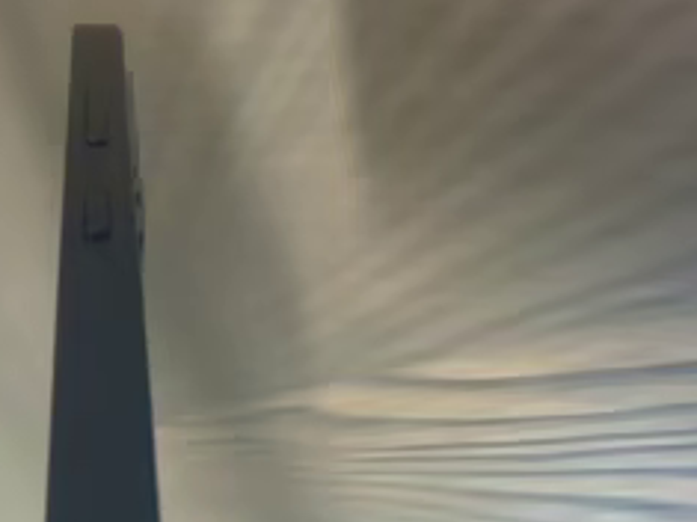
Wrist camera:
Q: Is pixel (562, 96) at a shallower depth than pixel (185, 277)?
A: yes
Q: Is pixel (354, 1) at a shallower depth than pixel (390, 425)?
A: yes
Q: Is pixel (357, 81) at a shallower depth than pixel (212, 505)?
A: yes
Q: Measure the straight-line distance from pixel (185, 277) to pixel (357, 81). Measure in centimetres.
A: ~15.5 cm
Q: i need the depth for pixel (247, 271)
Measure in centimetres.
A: ~29.5 cm
